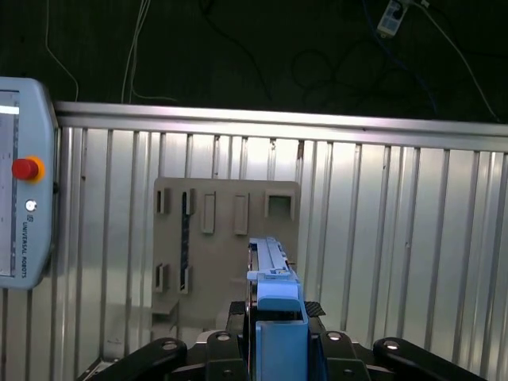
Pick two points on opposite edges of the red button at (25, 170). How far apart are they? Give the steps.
Physical span ≈ 2.7 cm
Edges: (25, 159), (25, 179)
Apparent span = 179 - 159 = 20 px
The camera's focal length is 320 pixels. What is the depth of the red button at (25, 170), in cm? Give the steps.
Depth = focal length × physical span / apparent span = 320 × 2.7 / 20 = 43.2 cm
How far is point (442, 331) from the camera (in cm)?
43.9
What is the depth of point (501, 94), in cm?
119.9
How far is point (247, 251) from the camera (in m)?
0.444
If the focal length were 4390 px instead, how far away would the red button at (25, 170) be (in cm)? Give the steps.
Depth = focal length × physical span / apparent span = 4390 × 2.7 / 20 = 592.6 cm
